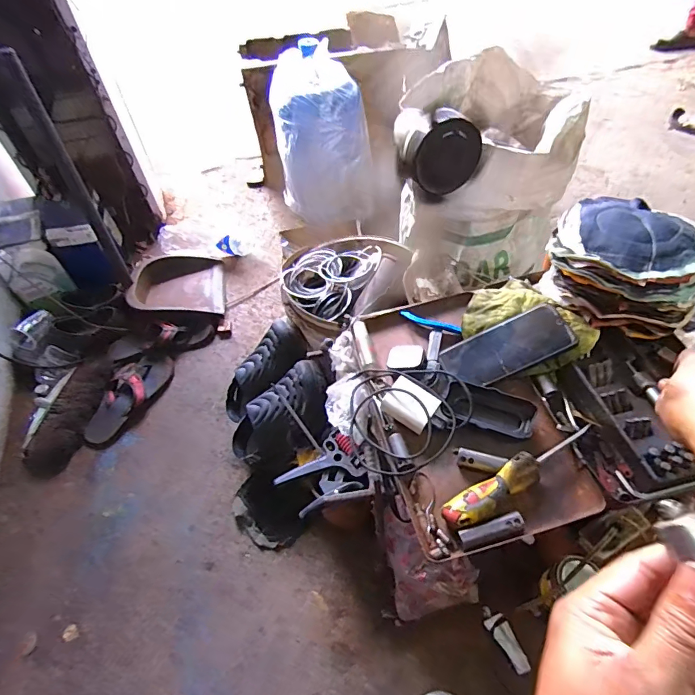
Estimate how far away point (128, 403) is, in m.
0.995
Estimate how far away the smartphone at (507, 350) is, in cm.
58.6
